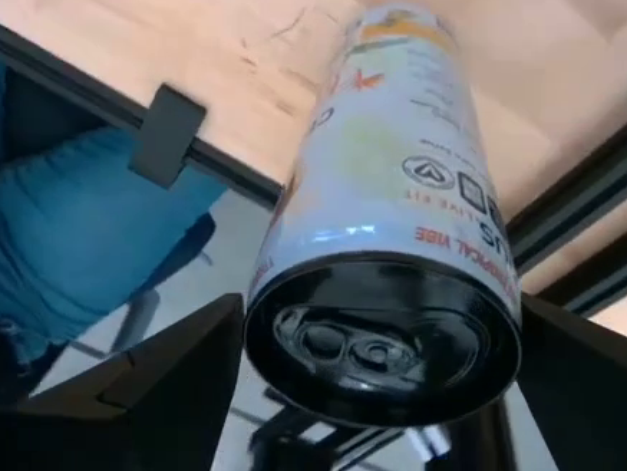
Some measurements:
excess range of the pale can near [385, 256] relative to the spot at pixel [114, 461] (cm)	2.8
